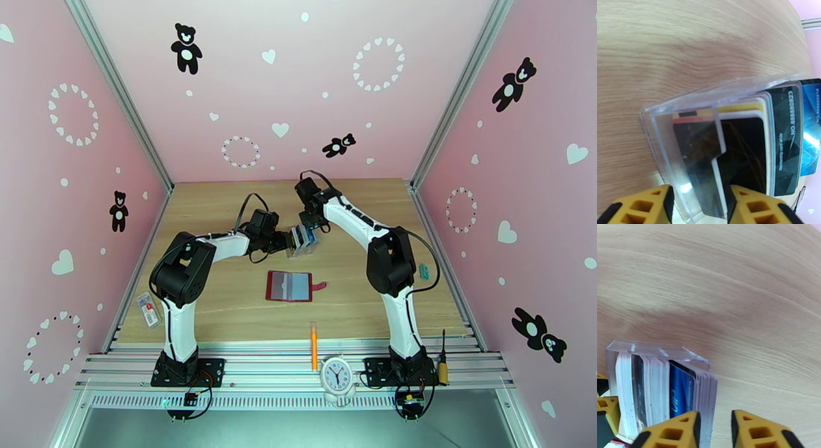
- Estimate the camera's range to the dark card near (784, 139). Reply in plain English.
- 3.5 in from the camera.
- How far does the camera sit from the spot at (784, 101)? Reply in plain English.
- Close to 3.4 in.
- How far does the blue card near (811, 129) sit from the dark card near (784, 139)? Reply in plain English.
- approx 1.3 in
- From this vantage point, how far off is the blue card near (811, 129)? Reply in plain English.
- Close to 4.0 in.
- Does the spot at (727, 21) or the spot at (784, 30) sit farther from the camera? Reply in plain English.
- I think the spot at (784, 30).
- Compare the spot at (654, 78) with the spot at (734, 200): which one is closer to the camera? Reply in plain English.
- It's the spot at (734, 200).
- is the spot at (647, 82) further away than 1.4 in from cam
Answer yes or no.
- yes
